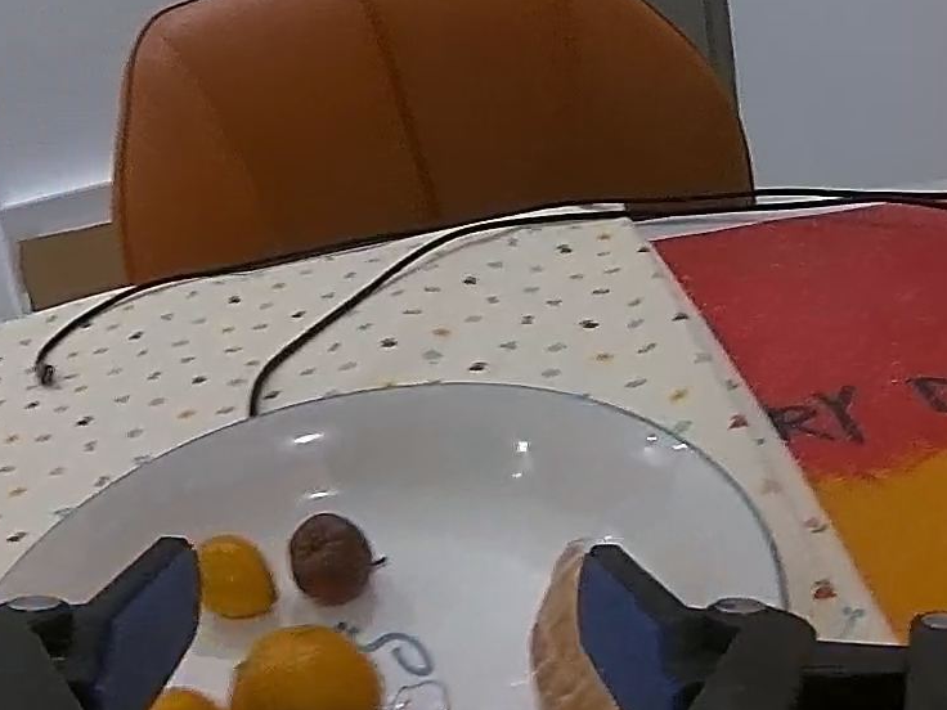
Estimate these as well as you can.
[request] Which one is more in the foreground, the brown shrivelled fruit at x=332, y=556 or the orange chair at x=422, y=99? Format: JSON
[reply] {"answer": "brown shrivelled fruit"}
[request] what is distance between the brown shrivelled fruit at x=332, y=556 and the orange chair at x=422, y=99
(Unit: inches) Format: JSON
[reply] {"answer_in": 19.9}
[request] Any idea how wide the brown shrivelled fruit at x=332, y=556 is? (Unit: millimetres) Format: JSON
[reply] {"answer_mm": 27}
